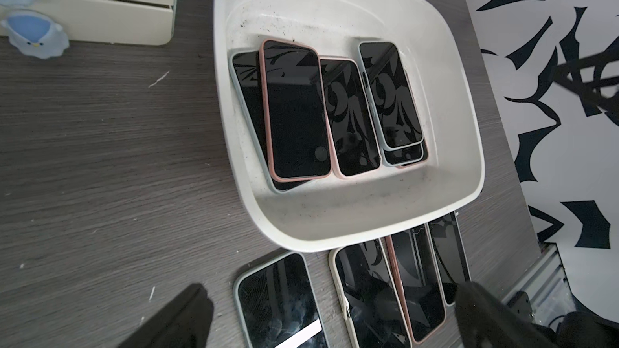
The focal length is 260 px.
Operator: From where the camera stands, is the top phone located at (398, 126) or the laid-out phone located at (283, 329) closer?
Robot: the laid-out phone
